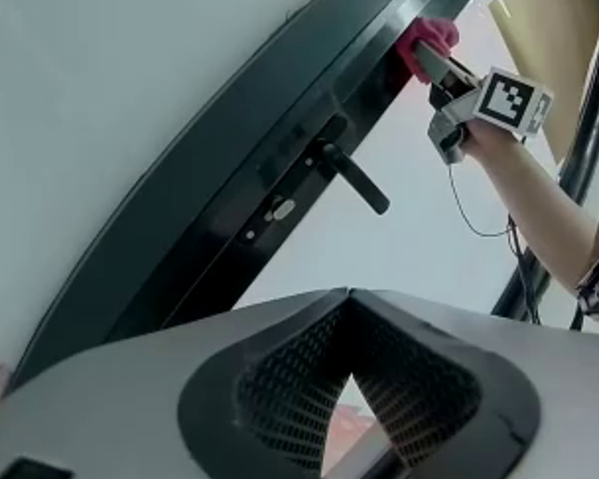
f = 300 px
Seen from the camera, the cloth near (444, 30) lies at a depth of 308 mm.
The estimated depth of the handle near (357, 180) from the camera is 350 mm.
Relative to the camera, the spot at (448, 241) sits at a depth of 600 mm.
The image puts the spot at (420, 138) at a depth of 472 mm.
Measured in 3D, the distance from the handle near (357, 180) to the spot at (420, 138) is 212 mm.
A string stretched from the spot at (590, 125) to the cloth near (444, 30) would measure 960 mm.
